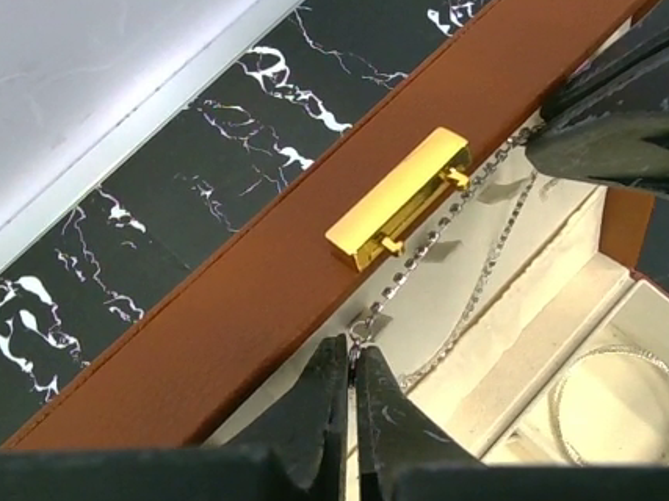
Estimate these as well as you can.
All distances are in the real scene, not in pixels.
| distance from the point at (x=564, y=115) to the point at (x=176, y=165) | 0.297 m |
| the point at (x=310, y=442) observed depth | 0.083 m |
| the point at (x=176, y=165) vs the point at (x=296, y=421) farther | the point at (x=176, y=165) |
